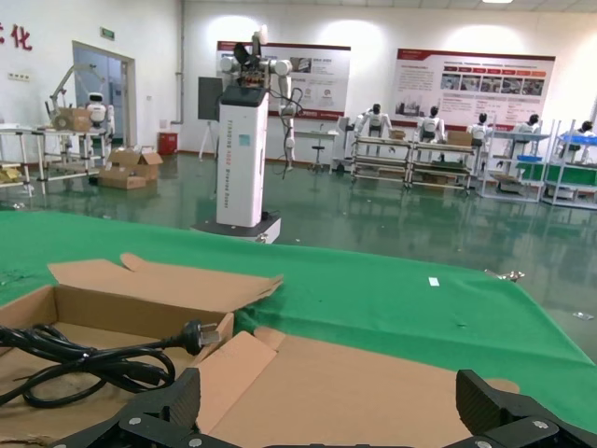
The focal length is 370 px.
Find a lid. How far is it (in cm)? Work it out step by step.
Location: (196, 288)
Edges: (50, 264), (264, 296)
Span in pixels = √((264 - 50)² + (296 - 264)²) = 216 px
Physical span ≈ 33.0 cm
Distance = focal length × physical span / span in pixels = 370 × 33.0 / 216 = 56.5 cm
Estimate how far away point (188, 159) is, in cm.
679.9
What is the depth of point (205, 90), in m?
6.312
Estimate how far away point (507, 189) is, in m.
5.848
